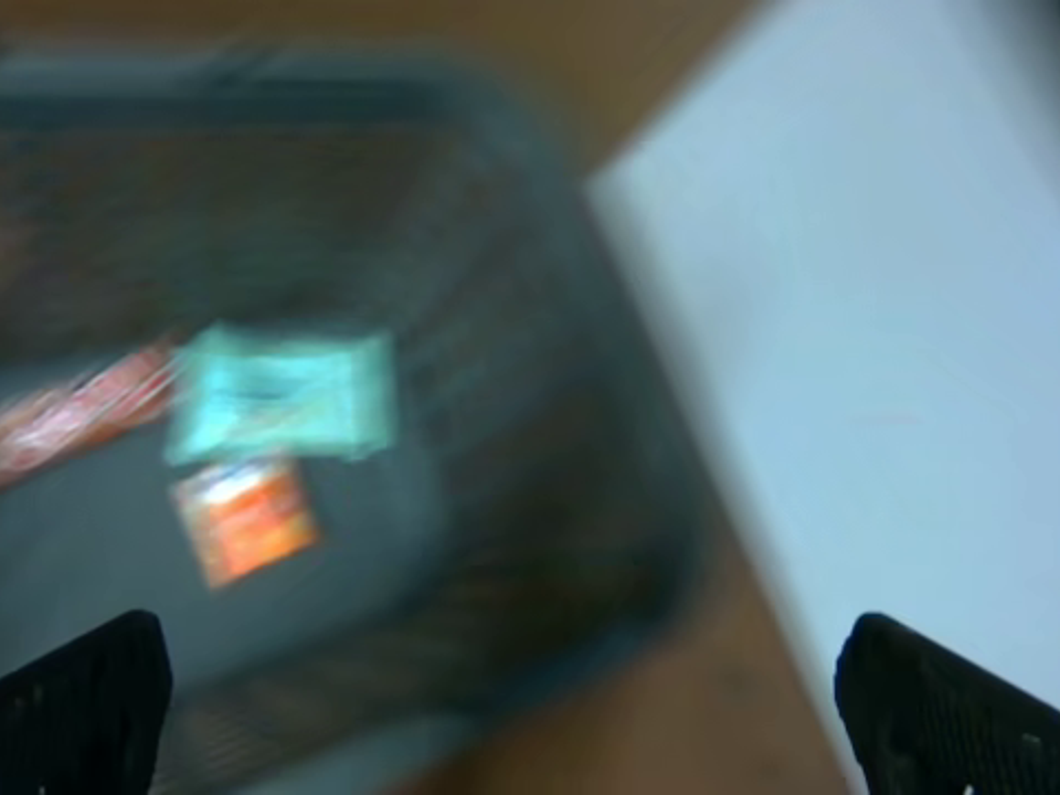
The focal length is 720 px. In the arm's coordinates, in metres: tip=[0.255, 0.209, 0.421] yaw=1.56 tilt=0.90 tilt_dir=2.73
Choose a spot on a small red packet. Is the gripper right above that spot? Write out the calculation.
Small red packet: pixel (239, 500)
Where the gripper would land: (200, 653)
Error right in the image ≈ 0.012 m
Error up in the image ≈ 0.098 m
Image right, in the arm's axes = (cos(yaw), sin(yaw)) = (cos(1.56), sin(1.56)) = (0.011, 1.000)
Image up, in the arm's axes = (-sin(yaw), cos(yaw)) = (-1.000, 0.011)
Move = error right × image right + error up × image up = 0.012 × (0.011, 1.000) + 0.098 × (-1.000, 0.011) = (-0.098, 0.013) m
New position = tip + move = (0.255, 0.209) + (-0.098, 0.013) = (0.157, 0.222) m
Distance to move = √((-0.098)² + 0.013²) = 0.099 m
Lined up (within 0.02 m)? 0.099 ≥ 0.02, so no
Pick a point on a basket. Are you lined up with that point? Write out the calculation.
Basket: pixel (62, 202)
Where the gripper would land: (200, 653)
Error right in the image ≈ -0.099 m
Error up in the image ≈ 0.187 m
Image right, in the arm's axes = (cos(yaw), sin(yaw)) = (cos(1.56), sin(1.56)) = (0.011, 1.000)
Image up, in the arm's axes = (-sin(yaw), cos(yaw)) = (-1.000, 0.011)
Move = error right × image right + error up × image up = -0.099 × (0.011, 1.000) + 0.187 × (-1.000, 0.011) = (-0.188, -0.097) m
New position = tip + move = (0.255, 0.209) + (-0.188, -0.097) = (0.067, 0.112) m
Distance to move = √((-0.188)² + (-0.097)²) = 0.212 m
Lined up (within 0.02 m)? 0.212 ≥ 0.02, so no
